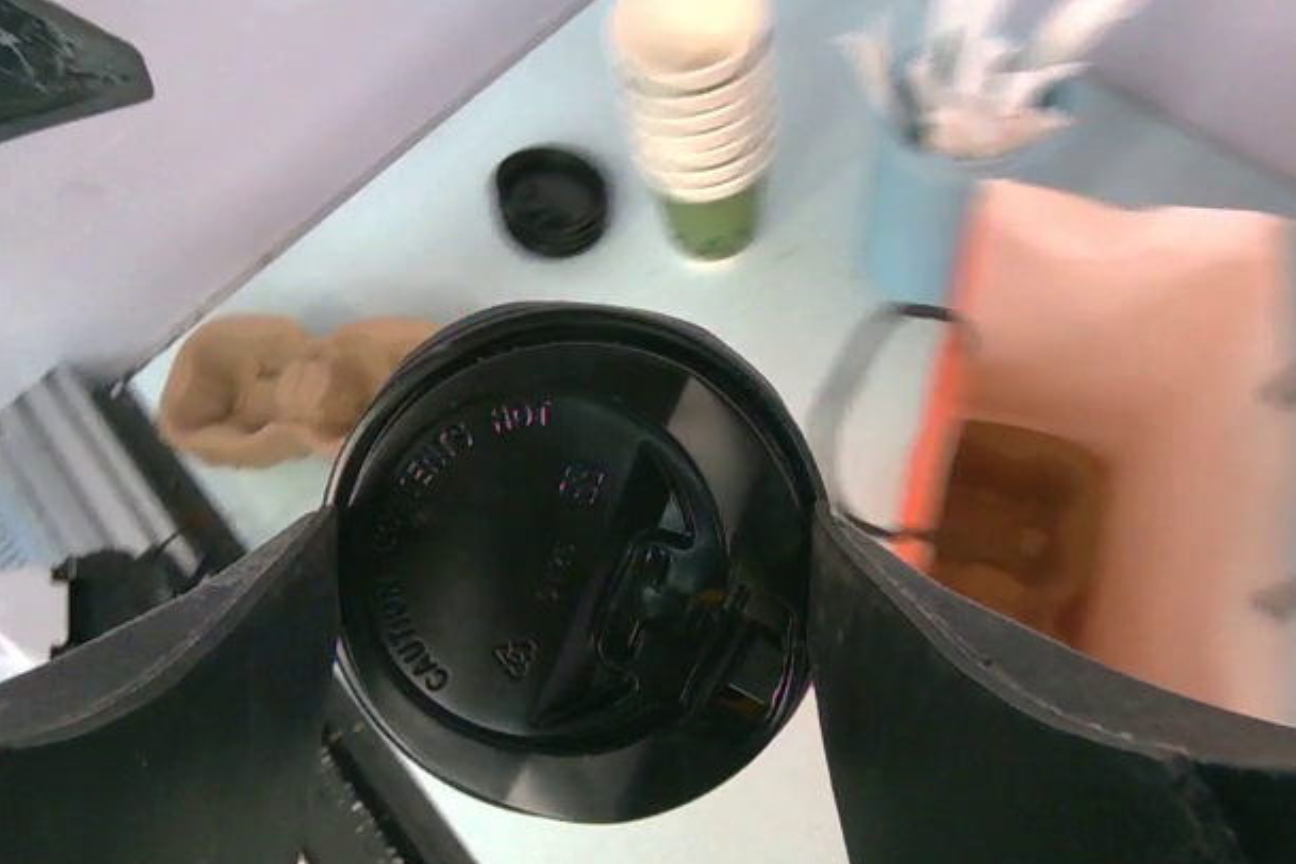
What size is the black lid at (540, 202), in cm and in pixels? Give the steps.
Physical size ≈ 8.5 cm
Edge pixels: (496, 202), (607, 202)
Size in pixels = 607 - 496 = 111 px
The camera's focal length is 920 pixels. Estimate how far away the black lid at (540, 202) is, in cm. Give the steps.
Depth = focal length * physical size / size in pixels = 920 * 8.5 / 111 = 70.5 cm
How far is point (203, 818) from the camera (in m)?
0.088
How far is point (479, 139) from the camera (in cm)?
78.9
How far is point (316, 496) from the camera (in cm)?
67.8
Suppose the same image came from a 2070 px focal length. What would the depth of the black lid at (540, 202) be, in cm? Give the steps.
Depth = focal length * physical size / size in pixels = 2070 * 8.5 / 111 = 158.5 cm
